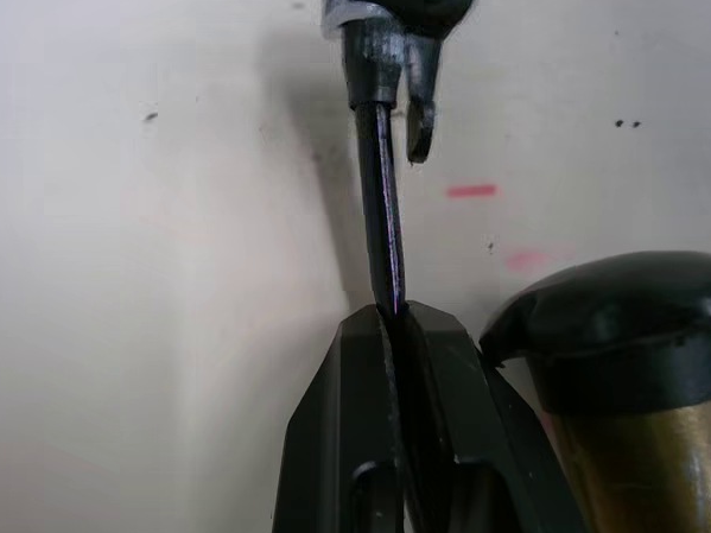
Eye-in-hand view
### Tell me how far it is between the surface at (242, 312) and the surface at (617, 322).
70 mm

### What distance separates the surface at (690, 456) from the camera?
70 mm

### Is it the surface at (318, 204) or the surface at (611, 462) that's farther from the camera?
The surface at (318, 204)

